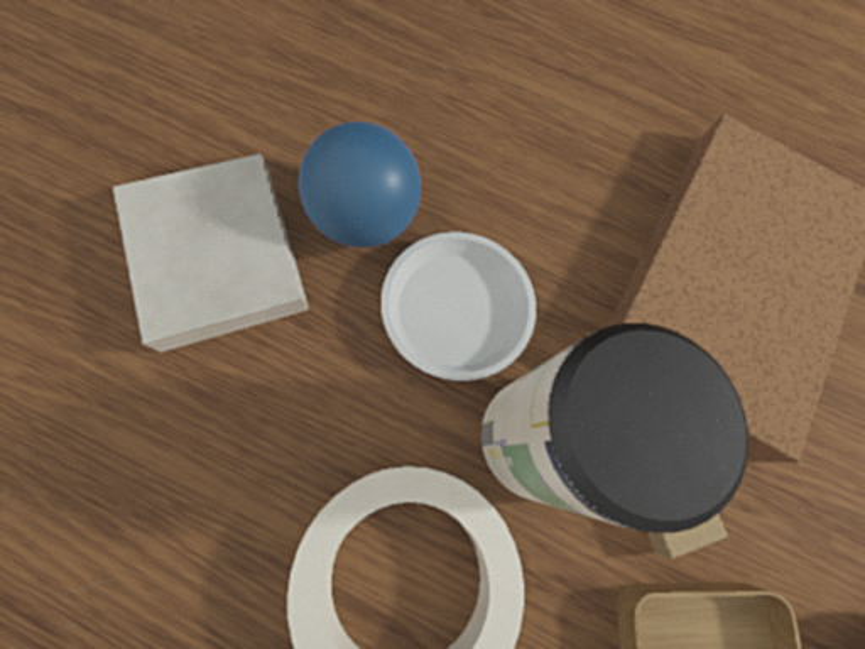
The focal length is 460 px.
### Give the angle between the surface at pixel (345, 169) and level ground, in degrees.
21°.

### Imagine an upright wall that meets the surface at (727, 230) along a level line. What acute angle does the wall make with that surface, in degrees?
90°.

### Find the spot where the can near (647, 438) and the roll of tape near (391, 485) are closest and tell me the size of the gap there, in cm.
1.3 centimetres.

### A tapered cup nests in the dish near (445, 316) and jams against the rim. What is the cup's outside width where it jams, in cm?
8.0 centimetres.

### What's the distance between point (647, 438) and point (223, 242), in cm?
22.7 centimetres.

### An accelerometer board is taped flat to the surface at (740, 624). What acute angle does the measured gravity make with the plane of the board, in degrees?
90°.

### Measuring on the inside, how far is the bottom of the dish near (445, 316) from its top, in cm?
1.1 centimetres.

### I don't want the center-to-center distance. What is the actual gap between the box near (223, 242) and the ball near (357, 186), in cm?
1.6 centimetres.

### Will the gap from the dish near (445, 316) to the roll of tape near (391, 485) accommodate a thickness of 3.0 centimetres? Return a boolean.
True

